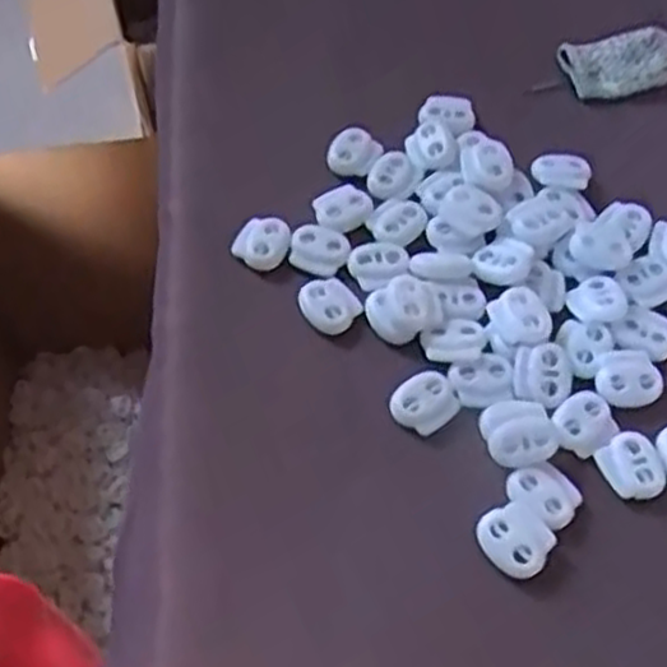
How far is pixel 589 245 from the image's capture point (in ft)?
1.104

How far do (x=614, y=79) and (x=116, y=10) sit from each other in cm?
82.1

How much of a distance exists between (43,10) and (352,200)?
802mm

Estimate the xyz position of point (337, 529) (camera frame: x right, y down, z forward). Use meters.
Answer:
(0.001, 0.061, 0.283)

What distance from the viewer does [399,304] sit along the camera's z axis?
12.63 inches

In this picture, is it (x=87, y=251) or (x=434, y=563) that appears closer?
(x=434, y=563)

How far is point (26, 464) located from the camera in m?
0.763

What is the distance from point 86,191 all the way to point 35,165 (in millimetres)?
50

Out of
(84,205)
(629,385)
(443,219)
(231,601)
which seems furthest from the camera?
(84,205)

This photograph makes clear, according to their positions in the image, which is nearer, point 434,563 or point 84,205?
point 434,563

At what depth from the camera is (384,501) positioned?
0.288 meters

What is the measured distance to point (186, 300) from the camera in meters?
0.344

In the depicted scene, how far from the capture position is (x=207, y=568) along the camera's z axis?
27.8cm

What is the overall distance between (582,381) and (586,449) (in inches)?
0.97

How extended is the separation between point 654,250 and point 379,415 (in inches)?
4.87

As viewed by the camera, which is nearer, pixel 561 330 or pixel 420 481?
pixel 420 481

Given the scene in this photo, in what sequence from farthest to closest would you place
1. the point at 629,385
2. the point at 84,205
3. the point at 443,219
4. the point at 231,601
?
the point at 84,205 → the point at 443,219 → the point at 629,385 → the point at 231,601

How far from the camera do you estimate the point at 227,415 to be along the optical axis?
309 mm

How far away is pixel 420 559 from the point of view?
0.913 feet

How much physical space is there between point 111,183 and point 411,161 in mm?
409

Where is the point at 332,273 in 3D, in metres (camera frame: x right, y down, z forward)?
(-0.001, -0.022, 0.338)

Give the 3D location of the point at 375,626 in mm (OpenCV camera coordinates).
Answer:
(12, 86, 269)

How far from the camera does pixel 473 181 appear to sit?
0.356m
